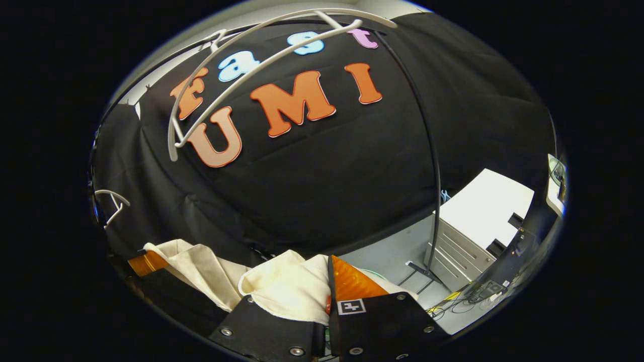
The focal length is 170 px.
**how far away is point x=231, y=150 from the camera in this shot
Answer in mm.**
approximately 752 mm

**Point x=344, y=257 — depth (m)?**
approximately 1.25 m

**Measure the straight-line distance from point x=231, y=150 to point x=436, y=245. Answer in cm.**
approximately 124 cm

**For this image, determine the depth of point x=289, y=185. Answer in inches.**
approximately 36 in

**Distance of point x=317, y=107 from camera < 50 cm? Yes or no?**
no

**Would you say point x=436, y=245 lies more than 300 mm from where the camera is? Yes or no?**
yes

